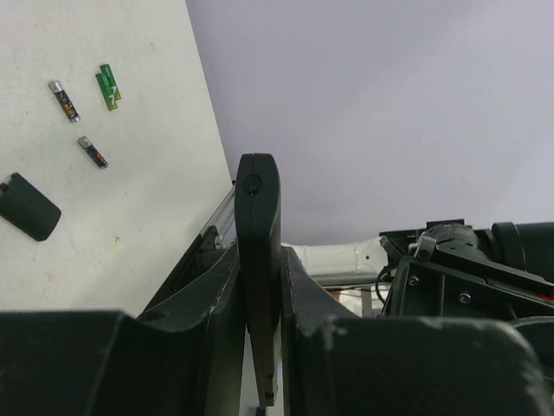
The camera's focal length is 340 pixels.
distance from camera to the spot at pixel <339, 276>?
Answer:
Around 0.572 m.
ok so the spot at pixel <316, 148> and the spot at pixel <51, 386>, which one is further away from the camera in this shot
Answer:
Farther: the spot at pixel <316, 148>
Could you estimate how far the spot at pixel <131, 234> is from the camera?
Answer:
I'd say 0.444 m.
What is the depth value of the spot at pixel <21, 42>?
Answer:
Somewhere near 0.314 m.
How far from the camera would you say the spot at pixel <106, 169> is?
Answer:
Its depth is about 0.408 m.
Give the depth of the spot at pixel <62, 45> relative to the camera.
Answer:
Roughly 0.360 m.
